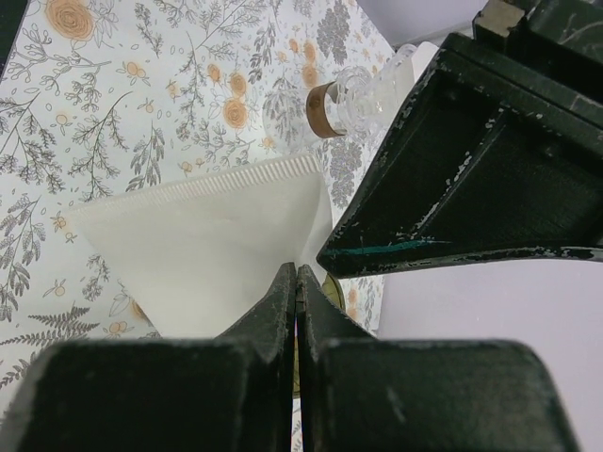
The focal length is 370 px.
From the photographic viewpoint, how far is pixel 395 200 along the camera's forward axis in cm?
12.5

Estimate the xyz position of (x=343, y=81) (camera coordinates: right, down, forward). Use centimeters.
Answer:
(5.4, -18.0, 45.4)

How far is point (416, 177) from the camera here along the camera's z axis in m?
0.120

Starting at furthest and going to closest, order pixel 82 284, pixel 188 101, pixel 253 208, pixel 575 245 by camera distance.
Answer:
pixel 188 101 > pixel 82 284 > pixel 253 208 > pixel 575 245

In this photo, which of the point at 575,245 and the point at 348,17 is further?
the point at 348,17

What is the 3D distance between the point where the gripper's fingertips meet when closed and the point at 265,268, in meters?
0.019

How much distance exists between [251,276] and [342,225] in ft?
0.177

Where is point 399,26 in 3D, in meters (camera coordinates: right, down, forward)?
(0.229, -0.459, 0.838)

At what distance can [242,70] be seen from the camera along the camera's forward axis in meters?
0.499

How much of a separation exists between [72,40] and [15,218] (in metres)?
0.174

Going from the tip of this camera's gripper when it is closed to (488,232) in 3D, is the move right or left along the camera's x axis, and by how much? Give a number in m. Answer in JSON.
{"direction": "right", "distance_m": 0.060}

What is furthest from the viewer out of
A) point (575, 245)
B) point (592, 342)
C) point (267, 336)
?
point (592, 342)

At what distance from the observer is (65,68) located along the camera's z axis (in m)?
0.340

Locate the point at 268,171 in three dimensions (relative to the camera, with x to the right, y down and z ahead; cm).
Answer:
(-1.3, -2.2, 14.9)

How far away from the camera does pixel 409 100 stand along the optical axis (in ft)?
0.361

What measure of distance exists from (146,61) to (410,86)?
282 mm

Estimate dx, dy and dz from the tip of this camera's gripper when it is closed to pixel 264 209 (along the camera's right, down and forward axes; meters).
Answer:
(-0.013, -0.025, 0.005)

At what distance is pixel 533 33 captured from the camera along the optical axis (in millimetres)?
93

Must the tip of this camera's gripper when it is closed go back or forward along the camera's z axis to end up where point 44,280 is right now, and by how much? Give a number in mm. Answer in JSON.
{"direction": "forward", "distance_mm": 182}

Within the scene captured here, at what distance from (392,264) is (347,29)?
2.215 ft

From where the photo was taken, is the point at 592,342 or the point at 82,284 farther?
the point at 592,342

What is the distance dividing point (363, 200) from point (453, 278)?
2.181ft

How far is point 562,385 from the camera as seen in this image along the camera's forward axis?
57.9cm

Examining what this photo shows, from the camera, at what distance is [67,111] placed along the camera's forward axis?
342mm

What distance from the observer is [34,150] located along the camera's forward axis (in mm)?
324

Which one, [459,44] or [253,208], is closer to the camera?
[459,44]

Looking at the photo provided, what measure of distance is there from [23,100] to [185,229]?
0.265 m
